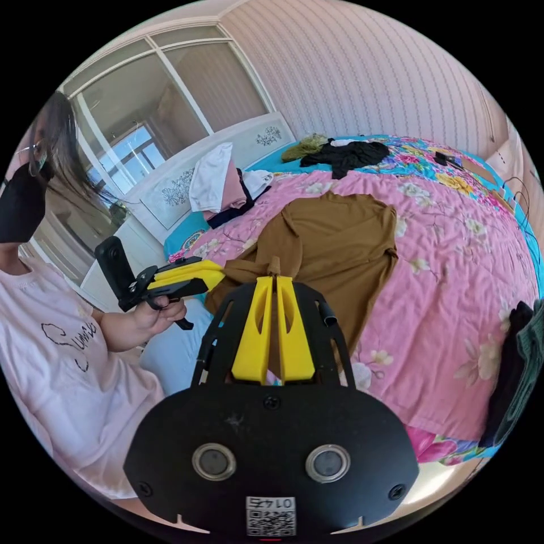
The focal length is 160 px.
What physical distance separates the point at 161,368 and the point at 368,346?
51.5cm

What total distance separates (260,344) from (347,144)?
4.888 ft

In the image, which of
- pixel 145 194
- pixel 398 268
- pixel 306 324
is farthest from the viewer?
pixel 145 194

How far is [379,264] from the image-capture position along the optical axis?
0.330m

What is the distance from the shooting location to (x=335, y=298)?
33.4 cm

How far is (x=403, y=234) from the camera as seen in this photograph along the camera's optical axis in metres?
0.351

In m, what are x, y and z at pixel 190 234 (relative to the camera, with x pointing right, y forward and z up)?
(-0.539, 0.952, 0.278)

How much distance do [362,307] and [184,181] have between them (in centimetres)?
146.0

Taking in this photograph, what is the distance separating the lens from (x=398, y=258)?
1.025ft

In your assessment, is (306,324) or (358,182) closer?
(306,324)

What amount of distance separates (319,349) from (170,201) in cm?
143.0

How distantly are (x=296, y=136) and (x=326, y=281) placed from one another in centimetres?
212.5

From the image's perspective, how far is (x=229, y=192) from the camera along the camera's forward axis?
0.671 metres

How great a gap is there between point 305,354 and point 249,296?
0.050m

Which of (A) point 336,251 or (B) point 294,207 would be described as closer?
(A) point 336,251

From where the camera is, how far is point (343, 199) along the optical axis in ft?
1.741

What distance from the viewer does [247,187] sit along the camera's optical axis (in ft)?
2.475

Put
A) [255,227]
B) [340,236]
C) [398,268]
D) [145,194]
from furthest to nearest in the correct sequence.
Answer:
[145,194], [255,227], [340,236], [398,268]

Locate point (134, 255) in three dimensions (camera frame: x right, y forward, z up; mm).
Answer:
(-1211, 1082, 185)

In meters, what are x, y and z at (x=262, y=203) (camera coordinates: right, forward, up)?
(-0.048, 0.770, 0.381)

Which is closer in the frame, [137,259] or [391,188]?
[391,188]

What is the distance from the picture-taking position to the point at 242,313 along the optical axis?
8.6 cm

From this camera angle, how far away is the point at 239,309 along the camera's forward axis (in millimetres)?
88
